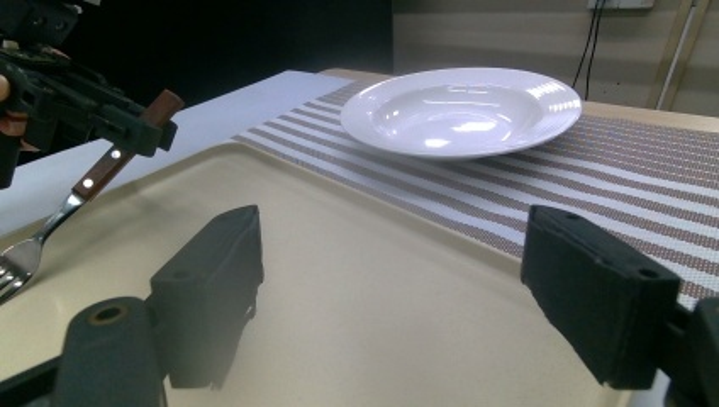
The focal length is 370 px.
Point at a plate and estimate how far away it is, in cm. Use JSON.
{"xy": [465, 112], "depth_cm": 38.4}
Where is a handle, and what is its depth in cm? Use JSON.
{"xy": [168, 104], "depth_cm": 27.1}
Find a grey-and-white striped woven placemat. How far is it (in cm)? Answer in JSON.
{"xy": [623, 172], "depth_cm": 27.5}
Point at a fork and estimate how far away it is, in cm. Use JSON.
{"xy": [21, 256], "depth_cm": 25.2}
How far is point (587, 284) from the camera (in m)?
0.073
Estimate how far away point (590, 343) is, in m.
0.073
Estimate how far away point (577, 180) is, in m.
0.273
